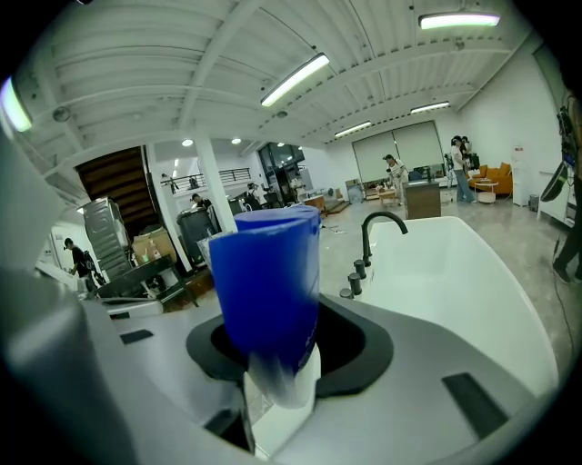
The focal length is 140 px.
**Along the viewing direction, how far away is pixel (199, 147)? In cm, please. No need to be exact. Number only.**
193

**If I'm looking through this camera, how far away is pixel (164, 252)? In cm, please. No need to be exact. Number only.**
151

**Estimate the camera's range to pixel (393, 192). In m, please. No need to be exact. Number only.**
3.16

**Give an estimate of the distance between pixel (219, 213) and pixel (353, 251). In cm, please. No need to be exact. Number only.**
225

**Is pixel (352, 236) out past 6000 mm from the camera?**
nope

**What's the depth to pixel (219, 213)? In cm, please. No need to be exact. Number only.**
220

